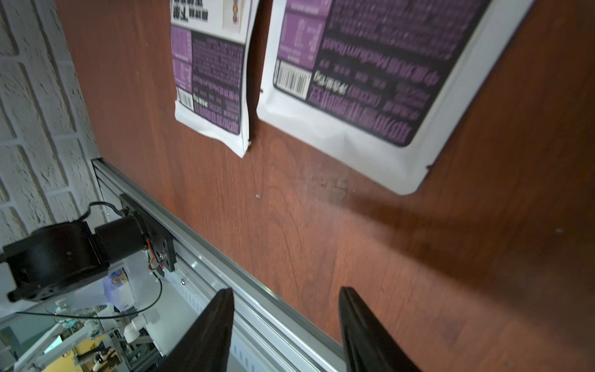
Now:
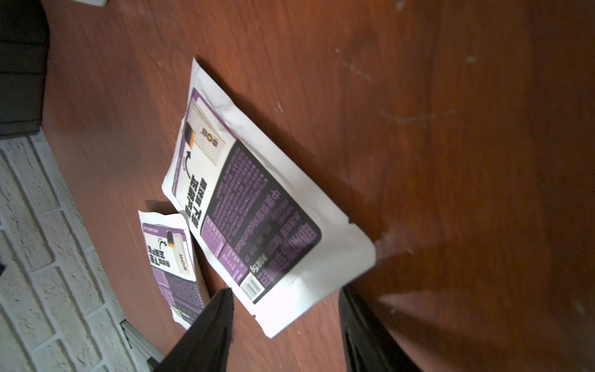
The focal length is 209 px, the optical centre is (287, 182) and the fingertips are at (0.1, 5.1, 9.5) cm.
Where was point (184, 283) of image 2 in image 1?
[222, 47]
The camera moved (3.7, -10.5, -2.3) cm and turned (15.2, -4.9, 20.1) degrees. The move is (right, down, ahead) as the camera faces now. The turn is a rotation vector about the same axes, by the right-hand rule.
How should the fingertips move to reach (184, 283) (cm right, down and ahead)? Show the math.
Same point in image 1: (222, 47)
Lens distortion: small, but non-square pixels can throw off triangulation
Estimated depth ≈ 17.4 cm
Right of the camera ≈ -8.5 cm
Down from the camera ≈ 7.9 cm
Offset = (right, down, depth) − fingertips = (-8.5, 7.9, 17.4) − (0.1, 5.1, 9.5) = (-8.6, 2.8, 7.9) cm
Is that point where the fingertips would close? no
